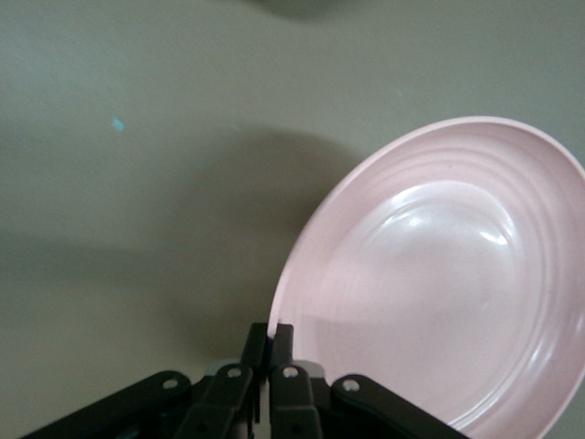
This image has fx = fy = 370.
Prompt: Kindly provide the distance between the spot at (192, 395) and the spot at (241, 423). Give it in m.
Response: 0.019 metres

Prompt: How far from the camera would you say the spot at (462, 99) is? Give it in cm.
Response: 30.0 centimetres

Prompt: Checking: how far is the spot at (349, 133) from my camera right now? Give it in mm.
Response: 290 millimetres

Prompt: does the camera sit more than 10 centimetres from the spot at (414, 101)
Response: yes

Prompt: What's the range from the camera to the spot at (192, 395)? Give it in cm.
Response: 11.3 centimetres

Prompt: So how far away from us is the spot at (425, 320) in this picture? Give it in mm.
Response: 190 millimetres

